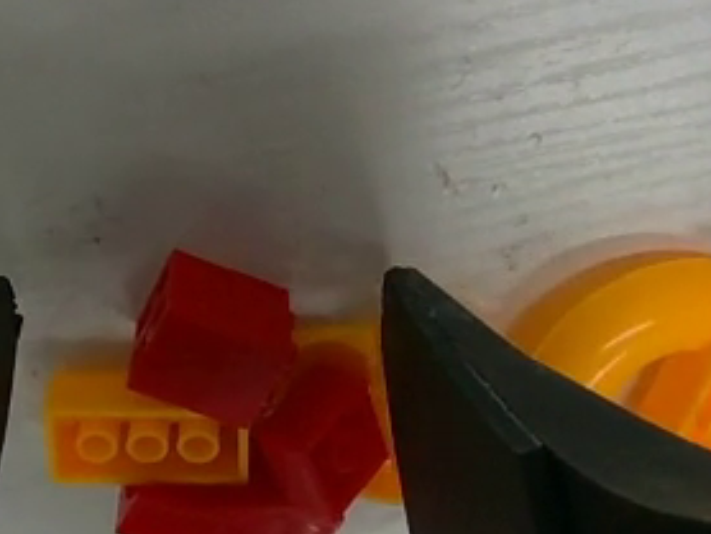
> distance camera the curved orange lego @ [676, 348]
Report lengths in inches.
about 6.4 inches
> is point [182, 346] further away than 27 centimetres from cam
no
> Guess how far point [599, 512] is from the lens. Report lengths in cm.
about 6.7 centimetres
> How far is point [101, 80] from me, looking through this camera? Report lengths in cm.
about 13.5 centimetres
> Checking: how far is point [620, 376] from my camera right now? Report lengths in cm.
about 16.4 centimetres
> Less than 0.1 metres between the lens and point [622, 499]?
yes
